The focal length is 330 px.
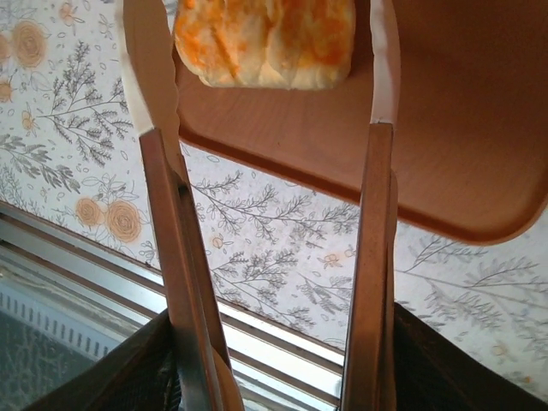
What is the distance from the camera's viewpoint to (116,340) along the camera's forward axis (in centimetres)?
33.1

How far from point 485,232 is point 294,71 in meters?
0.16

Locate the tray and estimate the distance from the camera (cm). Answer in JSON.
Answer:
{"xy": [445, 128], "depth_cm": 21.1}

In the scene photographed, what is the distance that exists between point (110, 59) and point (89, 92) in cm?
3.5

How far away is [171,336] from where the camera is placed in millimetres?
80

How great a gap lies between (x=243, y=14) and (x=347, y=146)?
0.10 meters

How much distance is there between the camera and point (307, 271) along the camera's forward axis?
261mm

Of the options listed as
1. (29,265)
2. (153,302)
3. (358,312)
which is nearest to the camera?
(358,312)

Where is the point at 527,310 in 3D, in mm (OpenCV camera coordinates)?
(169, 68, 220)

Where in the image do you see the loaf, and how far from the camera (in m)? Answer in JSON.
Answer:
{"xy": [265, 38], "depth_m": 0.189}

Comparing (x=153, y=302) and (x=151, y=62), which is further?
(x=153, y=302)

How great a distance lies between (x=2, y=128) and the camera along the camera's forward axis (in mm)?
326

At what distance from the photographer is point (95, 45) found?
10.92 inches

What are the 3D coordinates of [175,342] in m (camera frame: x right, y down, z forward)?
(-0.024, 0.032, 0.080)

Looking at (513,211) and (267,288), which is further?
(267,288)

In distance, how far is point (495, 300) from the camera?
8.86 inches

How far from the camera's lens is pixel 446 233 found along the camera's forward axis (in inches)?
8.56

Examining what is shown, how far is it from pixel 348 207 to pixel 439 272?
3.05 inches

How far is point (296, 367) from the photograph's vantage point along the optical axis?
10.98 inches
